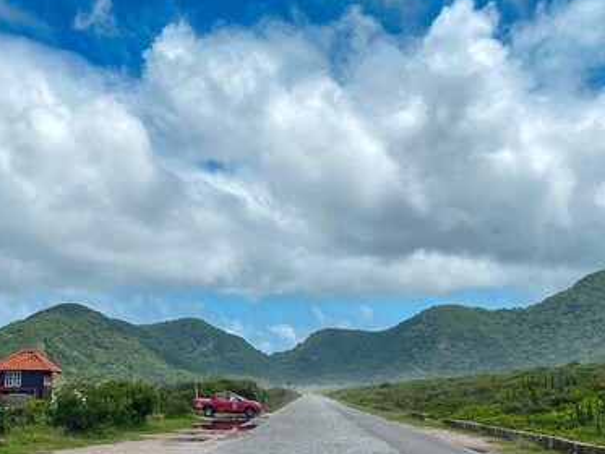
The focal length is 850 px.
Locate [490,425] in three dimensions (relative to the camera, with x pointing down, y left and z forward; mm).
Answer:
(9390, -8704, 41341)

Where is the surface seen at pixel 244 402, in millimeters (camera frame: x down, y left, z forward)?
(11912, 4012, 57117)

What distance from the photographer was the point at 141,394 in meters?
40.9

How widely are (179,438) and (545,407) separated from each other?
2087 centimetres

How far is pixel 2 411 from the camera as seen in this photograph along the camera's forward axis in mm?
31489

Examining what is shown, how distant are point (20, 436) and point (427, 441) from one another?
15.4 metres

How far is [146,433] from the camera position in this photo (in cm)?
3849

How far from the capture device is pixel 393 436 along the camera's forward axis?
3545cm

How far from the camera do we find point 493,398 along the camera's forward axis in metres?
68.5

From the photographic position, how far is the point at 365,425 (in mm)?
44431

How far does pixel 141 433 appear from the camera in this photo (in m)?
38.2

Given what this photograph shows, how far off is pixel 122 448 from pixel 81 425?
180 inches

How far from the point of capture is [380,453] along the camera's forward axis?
2586 centimetres

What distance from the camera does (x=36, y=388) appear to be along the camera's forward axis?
6512cm

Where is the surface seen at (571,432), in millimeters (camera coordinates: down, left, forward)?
(7643, -9845, 32962)
